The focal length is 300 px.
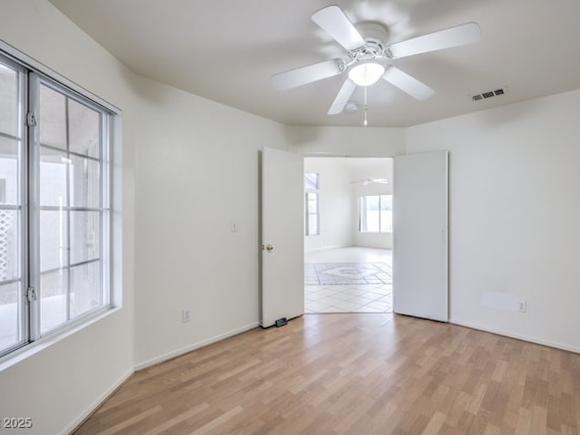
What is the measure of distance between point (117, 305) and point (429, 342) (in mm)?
2857

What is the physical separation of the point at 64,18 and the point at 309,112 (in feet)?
7.15

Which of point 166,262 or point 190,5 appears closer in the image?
point 190,5

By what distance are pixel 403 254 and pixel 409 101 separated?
1.87 metres

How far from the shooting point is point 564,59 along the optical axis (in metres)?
2.13

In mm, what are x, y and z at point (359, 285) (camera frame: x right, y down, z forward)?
(1280, 1237, 5336)

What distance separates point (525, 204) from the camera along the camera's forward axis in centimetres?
295

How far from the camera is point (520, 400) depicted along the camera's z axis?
1.98 meters

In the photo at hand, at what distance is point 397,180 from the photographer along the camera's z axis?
12.6ft

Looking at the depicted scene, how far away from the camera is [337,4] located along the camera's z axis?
1.60 m

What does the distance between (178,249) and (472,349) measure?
294cm

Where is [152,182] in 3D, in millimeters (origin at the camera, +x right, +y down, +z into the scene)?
(-1182, -304, 2595)

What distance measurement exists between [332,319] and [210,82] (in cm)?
293

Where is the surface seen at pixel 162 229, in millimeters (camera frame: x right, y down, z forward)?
(-1122, 104, 2657)

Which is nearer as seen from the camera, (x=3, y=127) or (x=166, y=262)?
(x=3, y=127)

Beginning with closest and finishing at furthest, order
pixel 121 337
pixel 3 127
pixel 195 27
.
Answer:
pixel 3 127
pixel 195 27
pixel 121 337

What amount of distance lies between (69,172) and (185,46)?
114 centimetres

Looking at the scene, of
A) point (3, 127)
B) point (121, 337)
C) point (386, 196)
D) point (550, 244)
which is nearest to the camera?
point (3, 127)

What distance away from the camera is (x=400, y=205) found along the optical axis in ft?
12.5

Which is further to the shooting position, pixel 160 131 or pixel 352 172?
pixel 352 172

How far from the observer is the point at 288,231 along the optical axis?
366cm

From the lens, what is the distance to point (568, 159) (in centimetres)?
271

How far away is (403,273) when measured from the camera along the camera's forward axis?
3.78 meters
